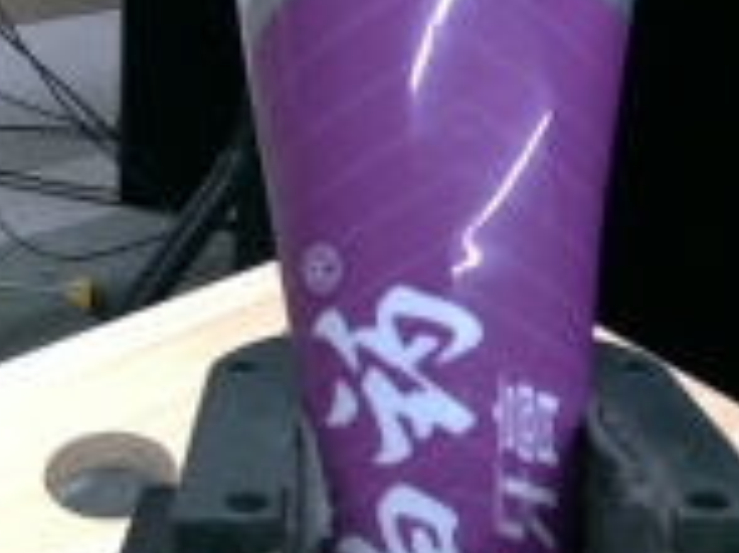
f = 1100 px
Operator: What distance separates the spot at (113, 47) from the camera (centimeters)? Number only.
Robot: 210.8
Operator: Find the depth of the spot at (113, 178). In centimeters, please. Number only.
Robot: 197.9
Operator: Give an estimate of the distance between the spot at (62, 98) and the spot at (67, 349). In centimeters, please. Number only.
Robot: 164.5
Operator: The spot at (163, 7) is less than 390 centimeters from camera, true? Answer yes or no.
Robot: Yes
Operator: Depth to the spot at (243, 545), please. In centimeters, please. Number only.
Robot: 7.3
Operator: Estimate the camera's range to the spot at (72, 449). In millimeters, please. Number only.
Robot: 418
